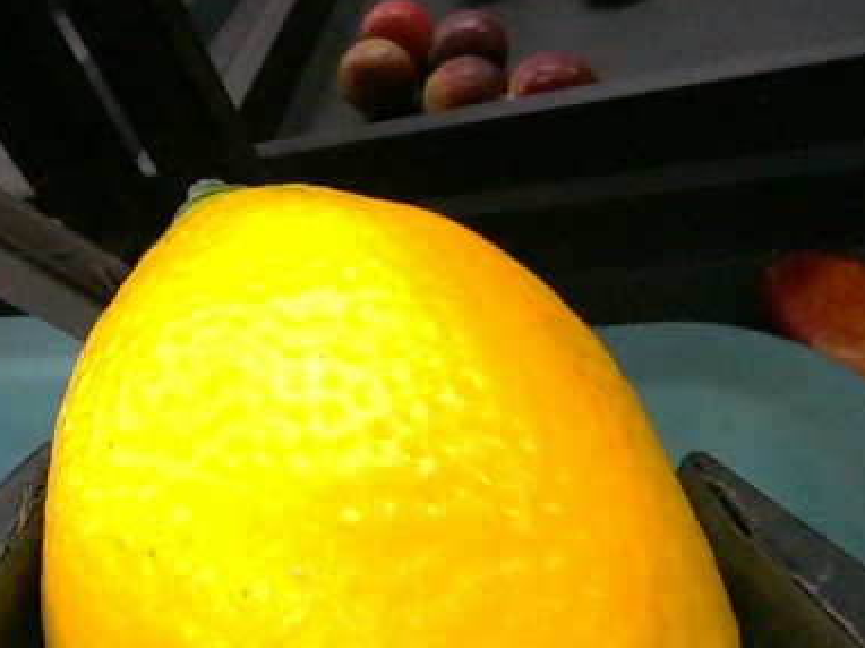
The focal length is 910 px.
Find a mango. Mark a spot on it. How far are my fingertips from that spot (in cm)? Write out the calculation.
Where the fingertips would meet: pixel (372, 480), depth: about 10.0 cm
Mango: pixel (392, 474), depth: about 6.7 cm
Ahead = object depth - fingertip depth = 6.7 - 10.0 = -3.3 cm
Right of the fingertips: about -0.1 cm
Down from the fingertips: about -0.8 cm
Straight-line distance = sqrt(ahead^2 + right^2 + down^2) = sqrt((-3.3)^2 + (-0.1)^2 + (-0.8)^2) = 3.4 cm
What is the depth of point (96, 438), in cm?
7.6
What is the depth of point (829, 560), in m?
0.077
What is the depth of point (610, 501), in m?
0.069
